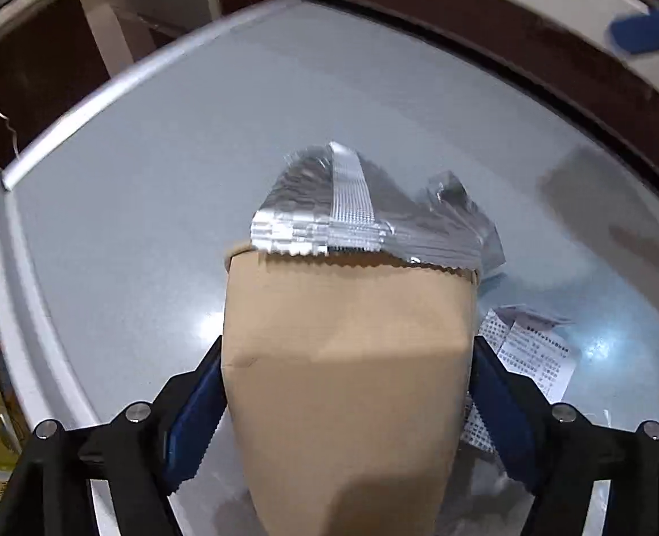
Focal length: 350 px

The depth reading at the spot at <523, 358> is 130 millimeters.
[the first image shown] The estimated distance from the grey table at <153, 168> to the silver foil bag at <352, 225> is 162 millimeters.
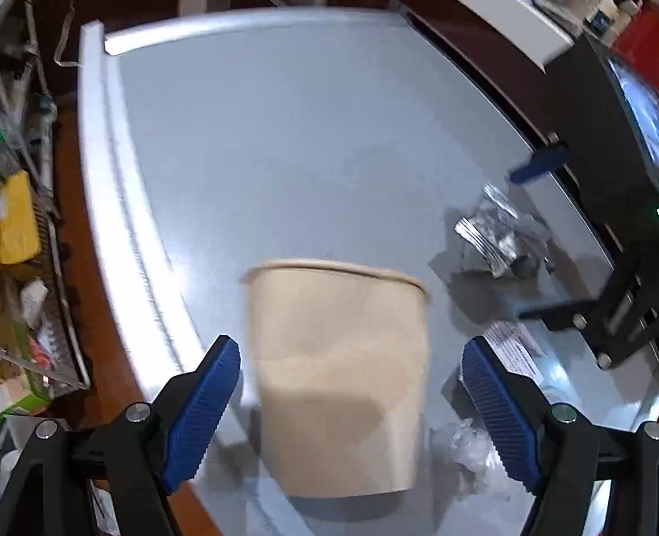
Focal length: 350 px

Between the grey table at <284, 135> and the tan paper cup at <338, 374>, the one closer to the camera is the tan paper cup.
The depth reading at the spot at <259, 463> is 135 millimeters.
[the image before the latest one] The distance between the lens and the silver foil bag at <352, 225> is 96 millimeters.
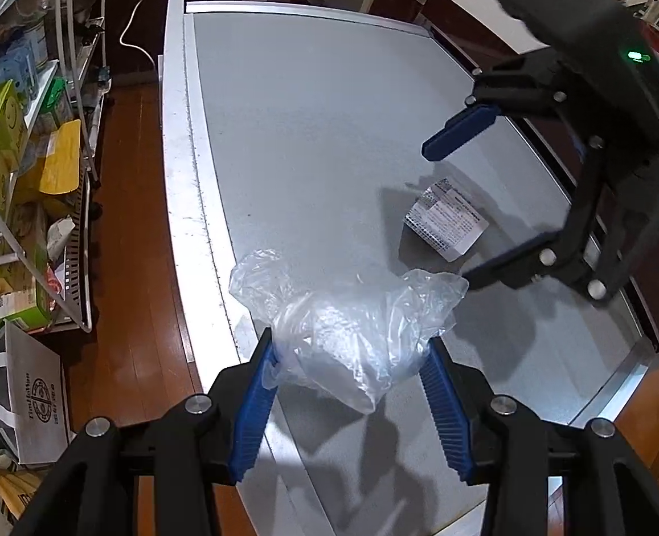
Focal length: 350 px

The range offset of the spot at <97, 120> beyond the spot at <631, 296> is 627 millimeters.
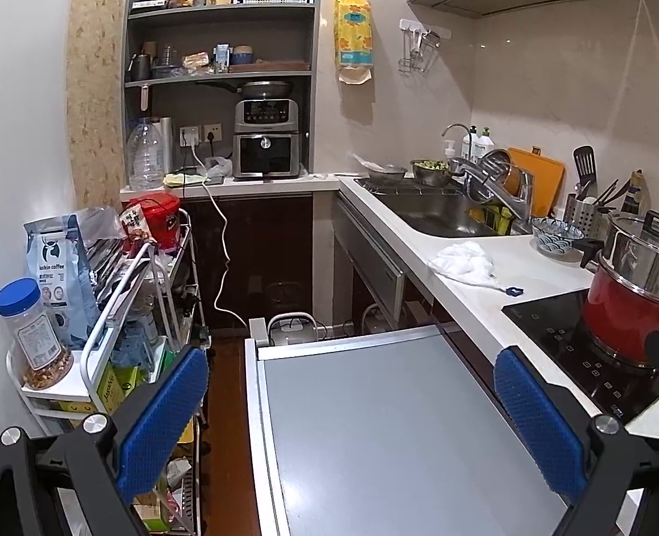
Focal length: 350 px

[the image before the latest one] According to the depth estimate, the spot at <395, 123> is 278 millimeters from the camera.
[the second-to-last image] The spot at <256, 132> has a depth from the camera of 226 millimeters.
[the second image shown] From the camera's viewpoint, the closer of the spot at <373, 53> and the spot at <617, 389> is the spot at <617, 389>.
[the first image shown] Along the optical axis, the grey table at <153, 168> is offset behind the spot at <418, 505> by 120 millimeters.
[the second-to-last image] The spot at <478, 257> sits 227 millimeters from the camera.
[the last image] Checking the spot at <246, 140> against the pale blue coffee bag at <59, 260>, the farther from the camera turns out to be the spot at <246, 140>.
